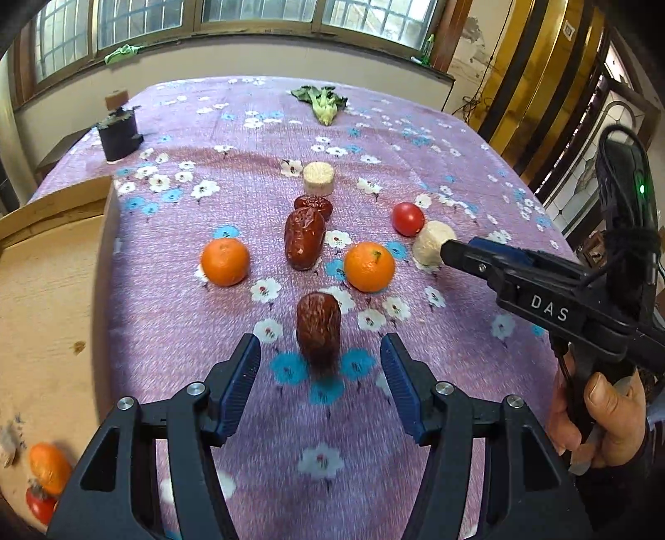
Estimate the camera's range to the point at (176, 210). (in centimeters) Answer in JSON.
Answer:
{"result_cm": 19.9}
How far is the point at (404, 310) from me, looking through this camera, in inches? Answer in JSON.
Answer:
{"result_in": 7.1}
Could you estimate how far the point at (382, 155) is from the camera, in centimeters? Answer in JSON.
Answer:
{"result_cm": 31.6}
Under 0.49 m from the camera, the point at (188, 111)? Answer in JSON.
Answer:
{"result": true}
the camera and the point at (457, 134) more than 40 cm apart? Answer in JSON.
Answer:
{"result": true}
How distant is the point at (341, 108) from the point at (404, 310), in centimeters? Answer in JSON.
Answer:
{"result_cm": 40.9}
